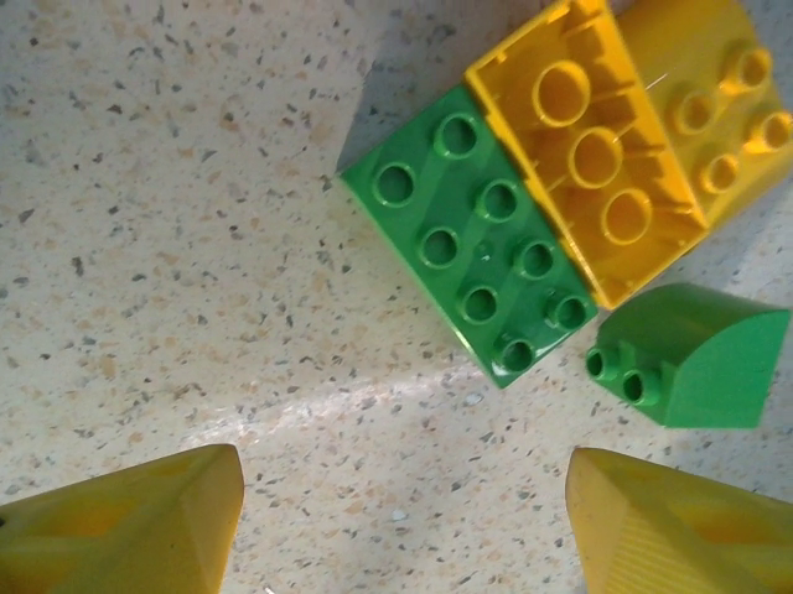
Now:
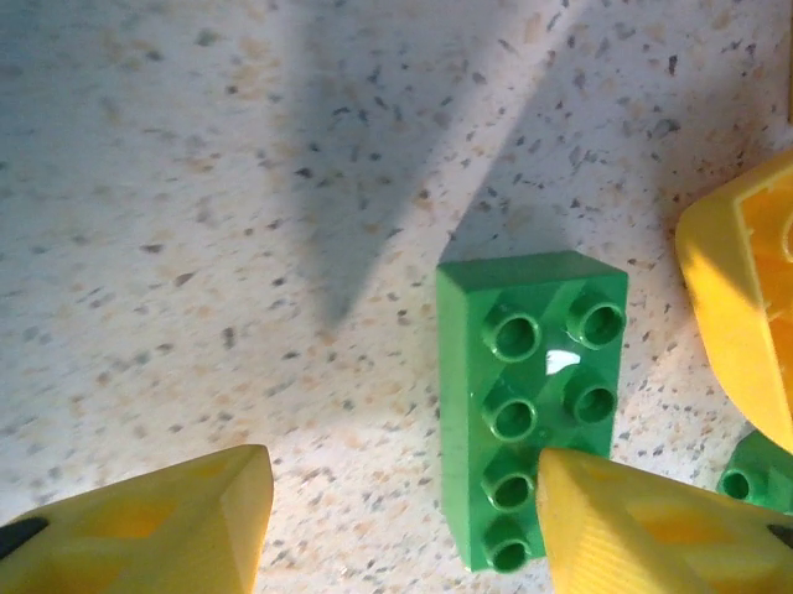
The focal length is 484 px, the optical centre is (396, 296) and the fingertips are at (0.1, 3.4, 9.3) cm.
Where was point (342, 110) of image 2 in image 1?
[138, 50]
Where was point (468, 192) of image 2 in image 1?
[269, 111]
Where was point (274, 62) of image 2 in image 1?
[67, 12]
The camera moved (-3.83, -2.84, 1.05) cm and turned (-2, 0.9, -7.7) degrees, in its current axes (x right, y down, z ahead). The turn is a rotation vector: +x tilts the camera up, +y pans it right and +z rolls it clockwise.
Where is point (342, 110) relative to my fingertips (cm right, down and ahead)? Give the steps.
Match in image 1: (138, 50)
Lens distortion: small
With the camera's turn undone = (138, 50) rotated by (2, -0.9, 7.7) degrees = (160, -8)
Shift in x = 160 - 342 = -182 px
Pixels from centre = 160 - 396 = -236 px
Depth = (focal length * move right - pixels from centre * move ahead) / shift = (484 * (-3.83) - (-236) * 1.05) / (-182) = (-1853.72 - (-247.8)) / (-182) = -1605.92 / (-182) = 8.8 cm
Right of the camera = (x - centre x) * depth / focal length = (342 - 396) * 8.8 / 484 = -1.0 cm
Down from the camera = (y - centre y) * depth / focal length = (110 - 296) * 8.8 / 484 = -3.4 cm
From the fingertips = (right, down, depth) - fingertips = (-1.0, -3.4, 8.8) - (0.1, 3.4, 9.3) = (-1.1, -6.8, -0.5) cm
Would closing now pinch that exact spot? no
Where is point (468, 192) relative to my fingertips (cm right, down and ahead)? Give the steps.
Match in image 1: (269, 111)
Lens distortion: small
With the camera's turn undone = (269, 111) rotated by (2, -0.9, 7.7) degrees = (287, 74)
Shift in x = 287 - 468 = -181 px
Pixels from centre = 287 - 396 = -109 px
Depth = (focal length * move right - pixels from centre * move ahead) / shift = (484 * (-3.83) - (-109) * 1.05) / (-181) = (-1853.72 - (-114.45)) / (-181) = -1739.27 / (-181) = 9.6 cm
Right of the camera = (x - centre x) * depth / focal length = (468 - 396) * 9.6 / 484 = 1.4 cm
Down from the camera = (y - centre y) * depth / focal length = (192 - 296) * 9.6 / 484 = -2.1 cm
From the fingertips = (right, down, depth) - fingertips = (1.4, -2.1, 9.6) - (0.1, 3.4, 9.3) = (1.3, -5.5, 0.3) cm
Would closing now pinch that exact spot? no
